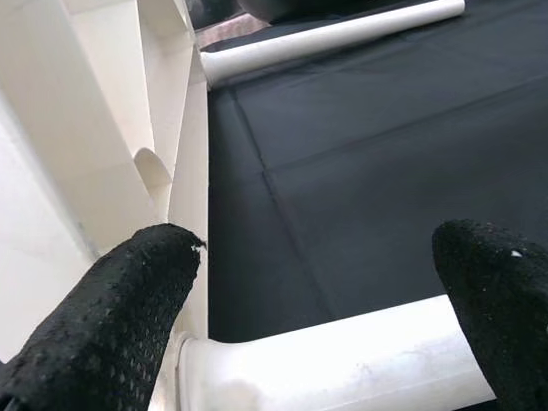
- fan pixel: no fan in this image
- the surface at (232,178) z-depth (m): 0.357
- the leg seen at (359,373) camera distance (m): 0.134
